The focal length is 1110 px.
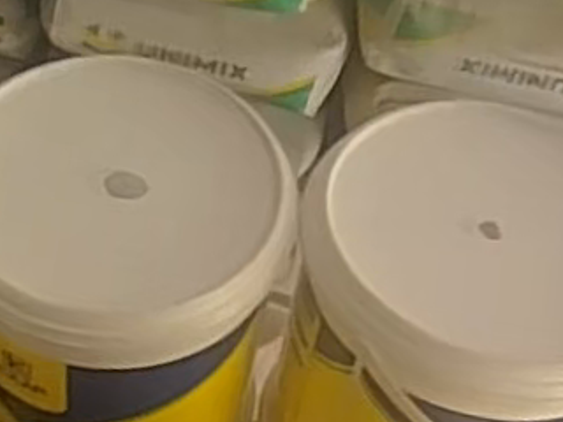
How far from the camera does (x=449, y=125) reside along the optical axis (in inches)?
23.14

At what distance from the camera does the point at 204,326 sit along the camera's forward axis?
521 millimetres

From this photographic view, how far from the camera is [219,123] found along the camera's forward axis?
0.589 meters

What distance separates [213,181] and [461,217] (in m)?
0.127

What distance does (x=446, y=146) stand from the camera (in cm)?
58.6

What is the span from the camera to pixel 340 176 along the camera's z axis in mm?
587

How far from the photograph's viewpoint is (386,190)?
23.04 inches

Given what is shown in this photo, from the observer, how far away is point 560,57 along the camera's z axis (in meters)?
1.295

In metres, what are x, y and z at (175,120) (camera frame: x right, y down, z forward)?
(-0.057, -0.048, 0.590)

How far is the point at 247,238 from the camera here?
21.38 inches

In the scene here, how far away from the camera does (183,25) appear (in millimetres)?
1261

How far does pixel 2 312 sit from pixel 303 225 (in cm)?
15.5

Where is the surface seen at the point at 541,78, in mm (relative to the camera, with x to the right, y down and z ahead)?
(287, -150, 1300)

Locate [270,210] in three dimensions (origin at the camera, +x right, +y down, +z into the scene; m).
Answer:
(-0.006, -0.001, 0.556)
